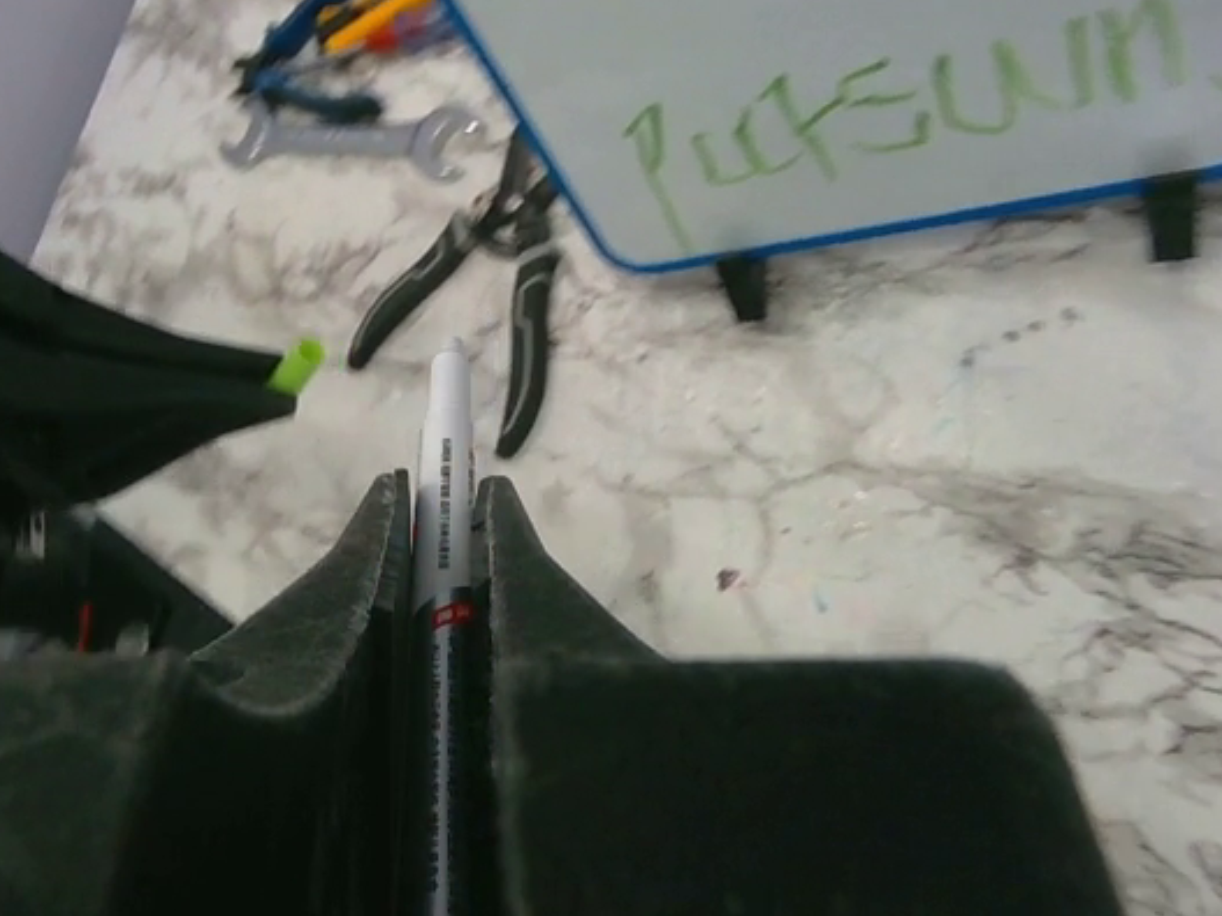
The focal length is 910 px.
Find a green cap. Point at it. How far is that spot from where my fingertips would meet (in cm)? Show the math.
Where the fingertips would meet: pixel (458, 490), depth ≈ 14.9 cm
Green cap: pixel (304, 358), depth ≈ 30.1 cm
Forward = object depth − fingertip depth = 30.1 − 14.9 = 15.2 cm
Right of the fingertips ≈ -5.7 cm
Down from the fingertips ≈ -2.4 cm
Total distance = √(forward² + right² + down²) = √(15.2² + (-5.7)² + (-2.4)²) = 16.4 cm
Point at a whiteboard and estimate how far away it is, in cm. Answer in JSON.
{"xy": [773, 28], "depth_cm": 28.3}
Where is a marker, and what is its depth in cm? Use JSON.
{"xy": [437, 757], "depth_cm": 10.1}
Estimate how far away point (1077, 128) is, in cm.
28.0
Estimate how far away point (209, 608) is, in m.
0.524
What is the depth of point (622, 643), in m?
0.080
